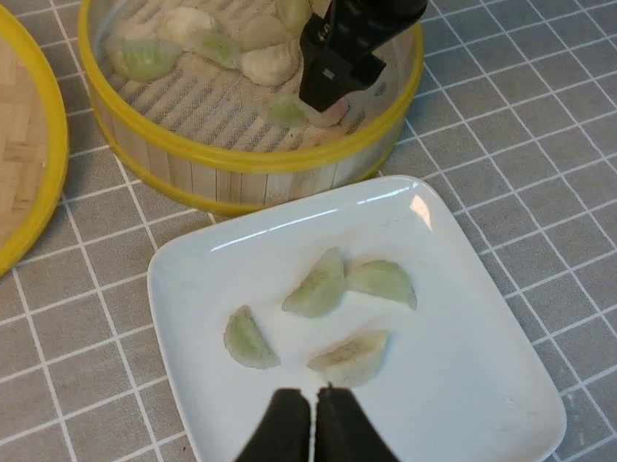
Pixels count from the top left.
Toward the basket at pixel column 227, row 181: must the plate at pixel column 462, row 405 shift left or right in the frame?
left
Suppose the fingers open to 1.5 cm. Is the pale green dumpling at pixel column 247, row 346 narrow enough to slip between them? Yes or no?
no
left or right: which way does the plate at pixel column 462, row 405 go to reach the pale green dumpling?
left
To reach the pale green dumpling, which vertical direction in the picture must the basket at pixel column 227, row 181 travel?
down
Regarding the picture, is the plate at pixel column 462, row 405 down or up from the basket at pixel column 227, row 181?
down
